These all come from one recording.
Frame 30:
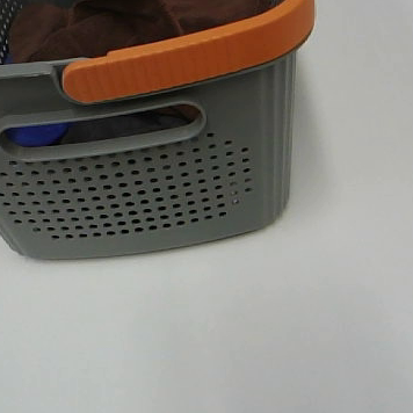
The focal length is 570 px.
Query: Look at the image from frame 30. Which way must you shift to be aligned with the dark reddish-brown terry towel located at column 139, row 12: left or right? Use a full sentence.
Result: The dark reddish-brown terry towel located at column 139, row 12 lies to the gripper's left.
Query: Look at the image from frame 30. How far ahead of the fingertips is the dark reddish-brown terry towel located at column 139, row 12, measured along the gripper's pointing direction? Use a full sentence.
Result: Counting only the direction the gripper points, the dark reddish-brown terry towel located at column 139, row 12 is ahead of the jaw tips by 42.4 centimetres.
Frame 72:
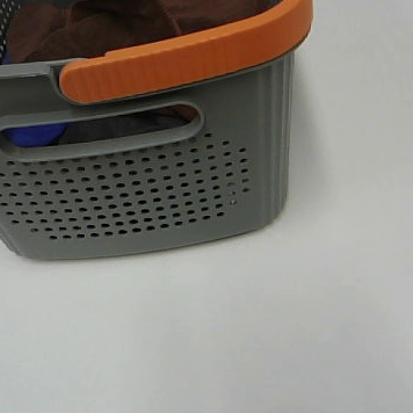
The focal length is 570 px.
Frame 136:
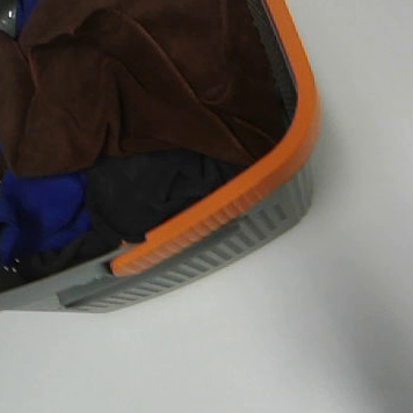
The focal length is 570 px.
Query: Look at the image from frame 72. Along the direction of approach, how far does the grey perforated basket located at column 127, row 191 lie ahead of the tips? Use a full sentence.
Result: The axial distance from the jaws to the grey perforated basket located at column 127, row 191 is 25.2 centimetres.
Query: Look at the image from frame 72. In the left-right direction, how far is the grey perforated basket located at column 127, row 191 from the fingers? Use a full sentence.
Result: I need to move sideways to line up with the grey perforated basket located at column 127, row 191, and the move is 4.8 centimetres to the left.
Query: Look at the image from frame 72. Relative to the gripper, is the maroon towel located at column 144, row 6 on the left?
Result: yes
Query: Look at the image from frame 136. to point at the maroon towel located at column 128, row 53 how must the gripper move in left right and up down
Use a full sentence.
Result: Lining up the fingers on the maroon towel located at column 128, row 53 means moving them 5.7 centimetres to the left and 1.6 centimetres up.
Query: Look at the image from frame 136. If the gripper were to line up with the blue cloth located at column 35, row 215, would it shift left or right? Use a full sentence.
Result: With respect to the fingers, the blue cloth located at column 35, row 215 is located on the left.
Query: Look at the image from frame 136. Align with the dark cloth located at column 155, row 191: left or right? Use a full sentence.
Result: For alignment with the dark cloth located at column 155, row 191, the direction of travel is left.
